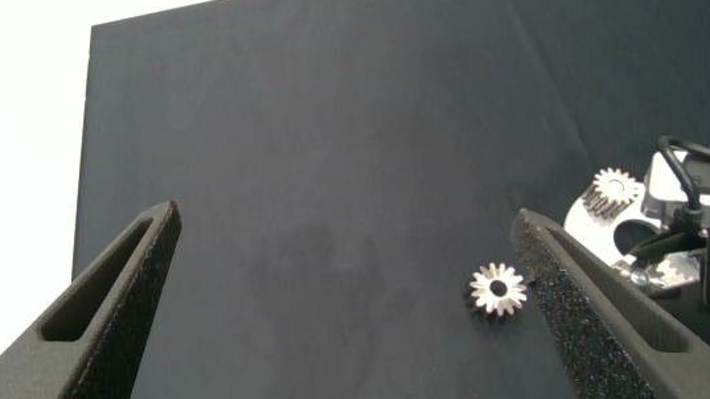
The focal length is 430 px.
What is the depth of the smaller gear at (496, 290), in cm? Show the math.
True size ≈ 4.7 cm
Endpoints: (472, 290), (524, 290)
Apparent size = 524 − 472 = 52 px
Depth = focal length × true size / apparent size = 430 × 4.7 / 52 = 38.9 cm
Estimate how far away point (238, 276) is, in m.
0.455
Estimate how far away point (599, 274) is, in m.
0.097
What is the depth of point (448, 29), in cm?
58.5
